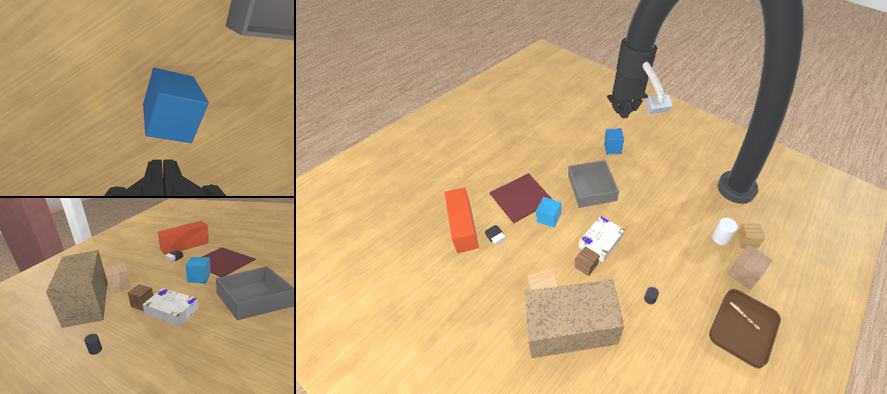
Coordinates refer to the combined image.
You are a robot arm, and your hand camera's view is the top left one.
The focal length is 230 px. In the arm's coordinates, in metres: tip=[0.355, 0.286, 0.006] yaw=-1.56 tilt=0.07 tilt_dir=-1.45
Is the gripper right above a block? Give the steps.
Block: at (173, 106)
Where the gripper would land: (155, 123)
Error right in the picture: about 0.013 m
Error up in the picture: about 0.014 m
Picture right, in the arm's axes = (cos(yaw), sin(yaw)) = (cos(-1.56), sin(-1.56)) = (0.011, -1.000)
Picture up, in the arm's axes = (-sin(yaw), cos(yaw)) = (1.000, 0.011)
Move = error right * picture right + error up * picture up = 0.013 * (0.011, -1.000) + 0.014 * (1.000, 0.011) = (0.014, -0.013) m
New position = tip + move = (0.355, 0.286) + (0.014, -0.013) = (0.369, 0.273) m
Distance to move = sqrt(0.014^2 + (-0.013)^2) = 0.019 m
Lined up (within 0.02 m)? 0.019 < 0.02, so yes
